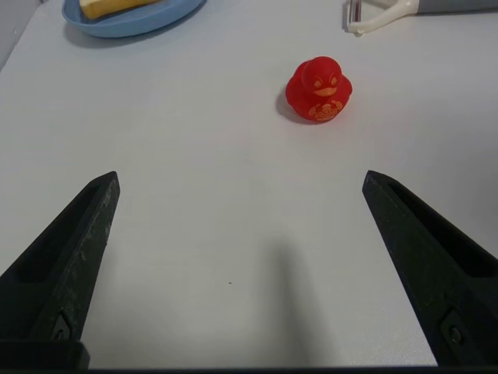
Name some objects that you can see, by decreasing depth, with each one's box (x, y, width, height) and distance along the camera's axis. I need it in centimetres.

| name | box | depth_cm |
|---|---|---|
| blue plate | [63, 0, 142, 38] | 35.7 |
| red rubber duck | [285, 57, 68, 65] | 21.9 |

